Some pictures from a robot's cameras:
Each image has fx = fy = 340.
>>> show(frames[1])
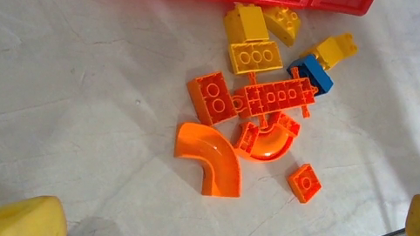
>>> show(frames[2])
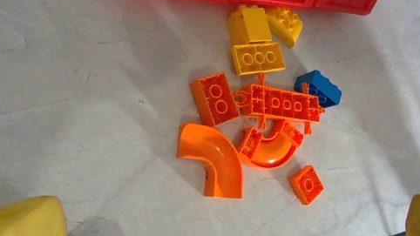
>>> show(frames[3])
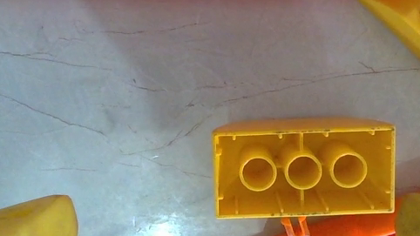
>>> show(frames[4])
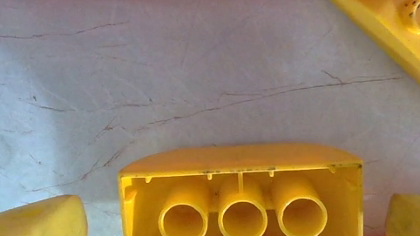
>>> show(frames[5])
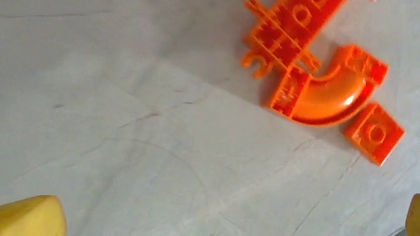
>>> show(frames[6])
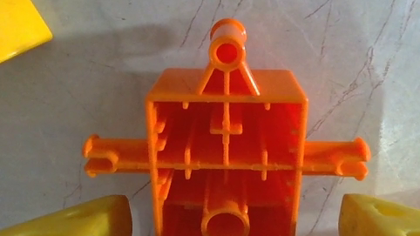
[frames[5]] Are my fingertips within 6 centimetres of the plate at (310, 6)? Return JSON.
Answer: {"value": false}
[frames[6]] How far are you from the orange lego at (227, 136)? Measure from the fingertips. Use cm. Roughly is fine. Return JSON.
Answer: {"value_cm": 3}
